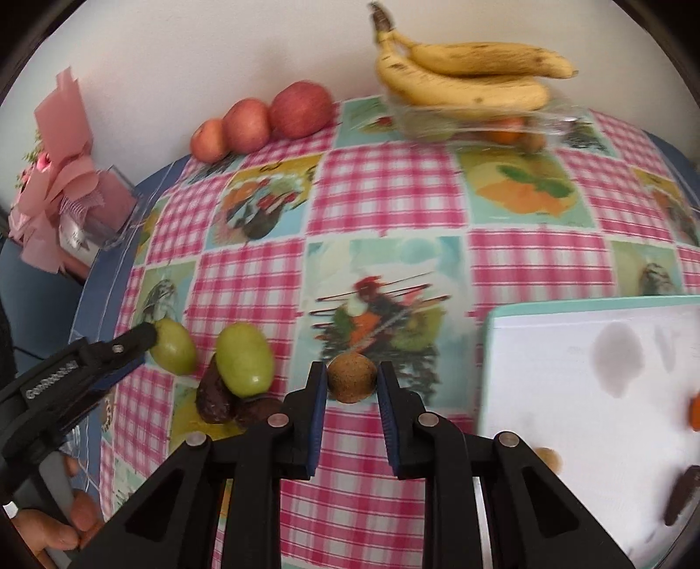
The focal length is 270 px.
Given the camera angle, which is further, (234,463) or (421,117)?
(421,117)

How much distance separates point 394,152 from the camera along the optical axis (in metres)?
0.22

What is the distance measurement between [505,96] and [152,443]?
0.44 m

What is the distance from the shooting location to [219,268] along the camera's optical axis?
0.23m

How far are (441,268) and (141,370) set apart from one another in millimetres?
301

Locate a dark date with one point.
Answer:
(680, 494)

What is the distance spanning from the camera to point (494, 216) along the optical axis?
166mm

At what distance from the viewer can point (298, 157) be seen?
0.853ft

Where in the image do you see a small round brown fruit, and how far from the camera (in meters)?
[352,381], 0.120 meters

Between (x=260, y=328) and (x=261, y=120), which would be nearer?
(x=260, y=328)

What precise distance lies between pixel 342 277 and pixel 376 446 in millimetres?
113

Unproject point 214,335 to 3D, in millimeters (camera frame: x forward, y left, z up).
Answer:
(203, 112, -29)

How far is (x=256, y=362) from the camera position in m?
0.15

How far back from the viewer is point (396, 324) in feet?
0.54

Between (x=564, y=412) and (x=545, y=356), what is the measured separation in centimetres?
3.8

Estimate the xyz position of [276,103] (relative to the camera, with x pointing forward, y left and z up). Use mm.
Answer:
(241, 83, 227)

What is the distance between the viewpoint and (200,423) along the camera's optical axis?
0.579 ft

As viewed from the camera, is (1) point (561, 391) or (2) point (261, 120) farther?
(2) point (261, 120)

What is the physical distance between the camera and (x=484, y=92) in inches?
5.73

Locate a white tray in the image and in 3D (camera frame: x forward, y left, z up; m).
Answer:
(488, 345), at (0.118, -0.068, -0.022)
